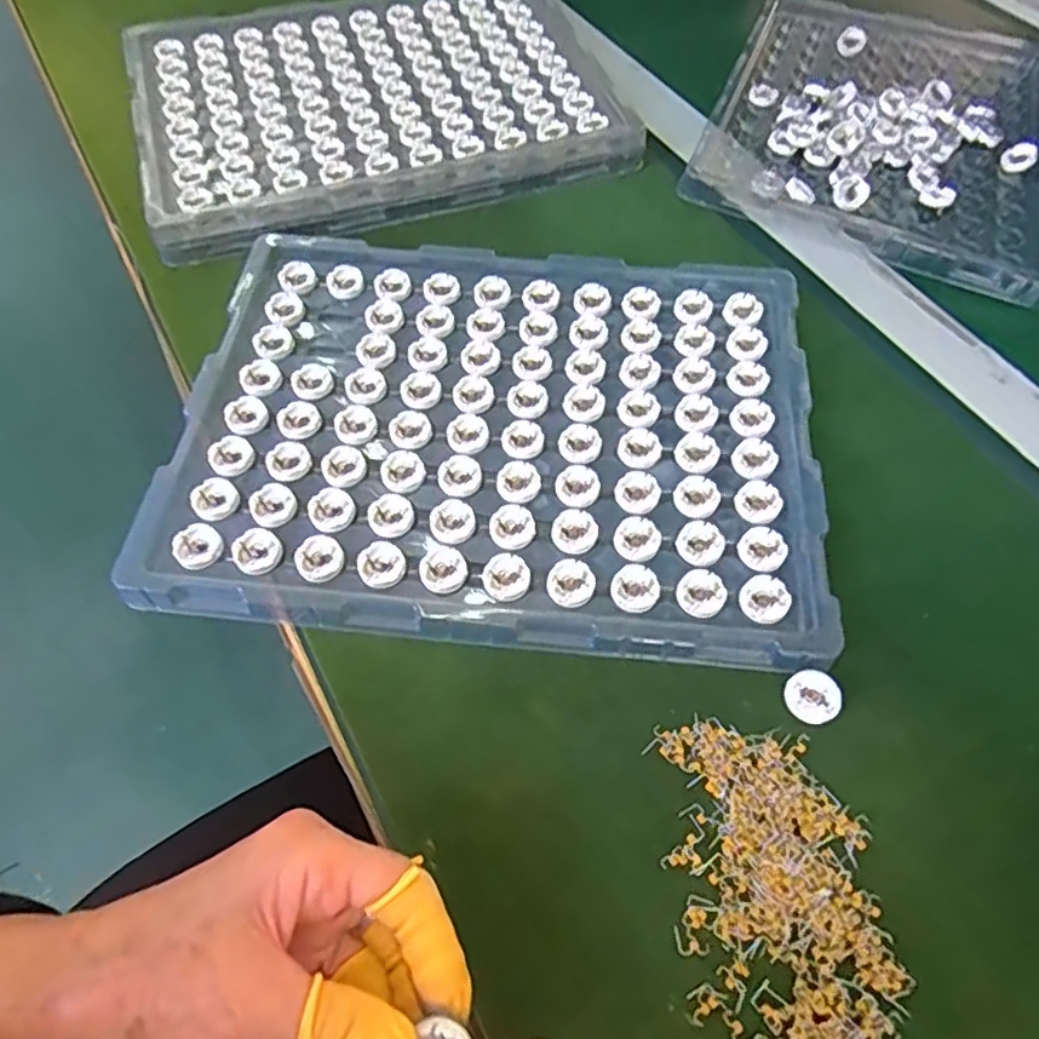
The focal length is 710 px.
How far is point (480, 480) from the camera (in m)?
0.391
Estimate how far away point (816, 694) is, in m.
0.321
